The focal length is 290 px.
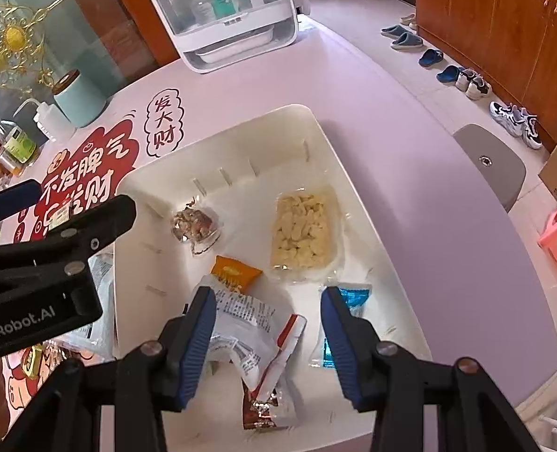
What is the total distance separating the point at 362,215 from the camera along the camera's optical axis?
0.750 ft

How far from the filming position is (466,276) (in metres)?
0.259

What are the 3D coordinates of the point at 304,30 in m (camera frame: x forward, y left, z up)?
(0.542, -0.063, 0.446)

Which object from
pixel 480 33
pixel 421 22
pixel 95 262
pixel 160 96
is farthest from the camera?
pixel 421 22

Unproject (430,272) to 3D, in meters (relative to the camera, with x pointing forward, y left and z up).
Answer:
(0.272, -0.163, -0.050)

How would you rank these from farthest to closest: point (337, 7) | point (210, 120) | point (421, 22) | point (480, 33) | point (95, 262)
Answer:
point (337, 7), point (421, 22), point (480, 33), point (210, 120), point (95, 262)

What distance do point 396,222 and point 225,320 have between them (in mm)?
211

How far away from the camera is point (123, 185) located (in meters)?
0.309

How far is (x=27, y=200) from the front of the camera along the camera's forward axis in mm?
142

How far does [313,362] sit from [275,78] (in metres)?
0.458

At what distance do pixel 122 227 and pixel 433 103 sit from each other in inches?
64.84

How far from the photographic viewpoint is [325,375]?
0.248 m

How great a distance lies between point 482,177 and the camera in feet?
0.987

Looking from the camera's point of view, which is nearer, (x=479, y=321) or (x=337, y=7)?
(x=479, y=321)

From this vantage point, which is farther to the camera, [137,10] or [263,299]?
[137,10]

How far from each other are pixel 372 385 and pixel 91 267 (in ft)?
1.252

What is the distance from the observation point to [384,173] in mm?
337

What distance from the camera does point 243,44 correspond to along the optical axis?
490 millimetres

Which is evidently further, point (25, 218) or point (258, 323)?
point (25, 218)

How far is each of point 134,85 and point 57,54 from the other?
26.0cm

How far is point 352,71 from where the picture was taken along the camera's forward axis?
0.439 meters

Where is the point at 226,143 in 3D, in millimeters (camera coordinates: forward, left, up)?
(318, 60, 95)

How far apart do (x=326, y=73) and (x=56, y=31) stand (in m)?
0.683
